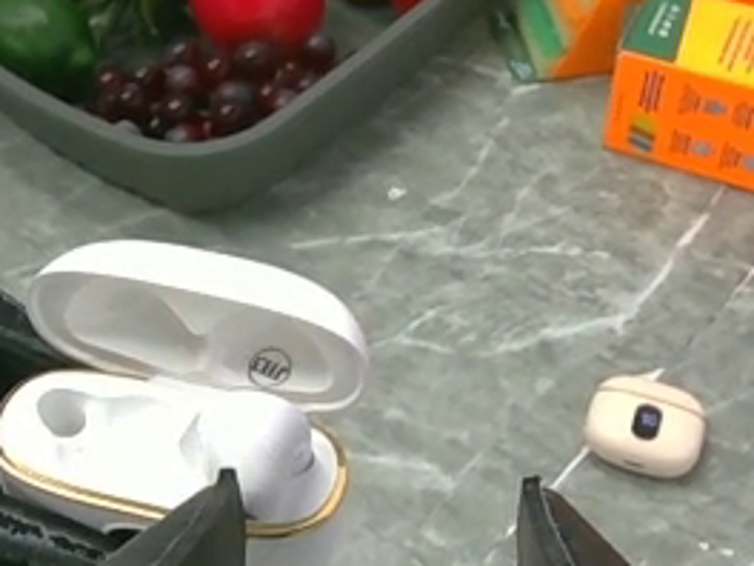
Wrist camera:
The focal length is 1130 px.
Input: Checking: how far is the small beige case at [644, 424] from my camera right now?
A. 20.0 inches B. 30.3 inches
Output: A. 20.0 inches
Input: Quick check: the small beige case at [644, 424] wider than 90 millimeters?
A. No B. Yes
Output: A. No
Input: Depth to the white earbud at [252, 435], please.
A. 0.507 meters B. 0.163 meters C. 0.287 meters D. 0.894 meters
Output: B. 0.163 meters
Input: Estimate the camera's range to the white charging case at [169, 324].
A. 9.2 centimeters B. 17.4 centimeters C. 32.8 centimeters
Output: B. 17.4 centimeters
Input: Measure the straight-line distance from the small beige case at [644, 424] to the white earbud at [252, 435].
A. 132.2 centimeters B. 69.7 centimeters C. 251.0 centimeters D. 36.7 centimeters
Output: D. 36.7 centimeters
